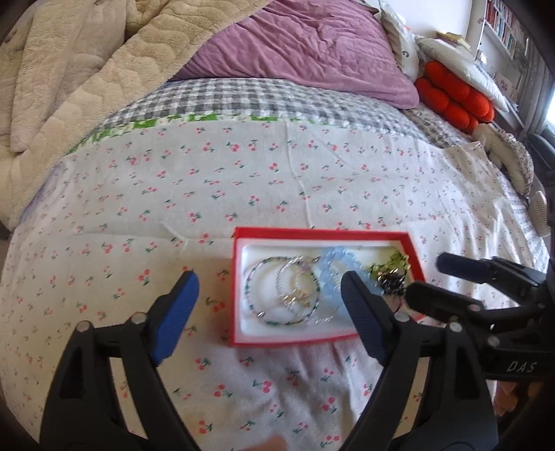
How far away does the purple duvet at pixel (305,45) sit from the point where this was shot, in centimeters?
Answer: Close to 42.5 centimeters.
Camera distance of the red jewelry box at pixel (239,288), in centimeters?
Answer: It's about 15.2 centimeters away.
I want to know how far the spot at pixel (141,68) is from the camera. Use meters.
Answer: Its depth is about 0.324 meters.
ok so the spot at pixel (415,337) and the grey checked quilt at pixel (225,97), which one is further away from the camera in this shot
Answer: The grey checked quilt at pixel (225,97) is deeper.
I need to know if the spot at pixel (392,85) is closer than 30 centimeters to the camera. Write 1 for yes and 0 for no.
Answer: 0
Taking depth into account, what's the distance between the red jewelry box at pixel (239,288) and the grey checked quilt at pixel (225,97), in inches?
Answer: Just about 12.7 inches.
